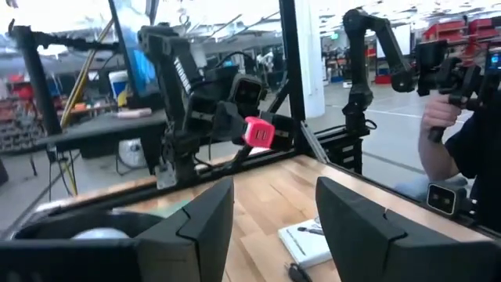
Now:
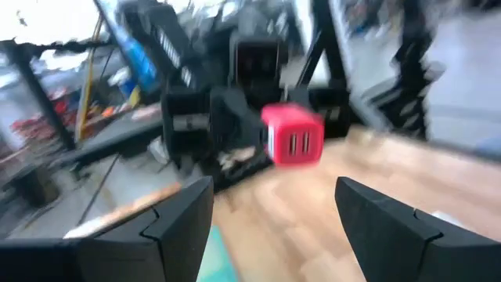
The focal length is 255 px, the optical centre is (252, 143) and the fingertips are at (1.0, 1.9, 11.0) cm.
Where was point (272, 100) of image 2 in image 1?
[252, 114]
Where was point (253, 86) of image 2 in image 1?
[242, 106]
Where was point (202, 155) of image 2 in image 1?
[182, 154]
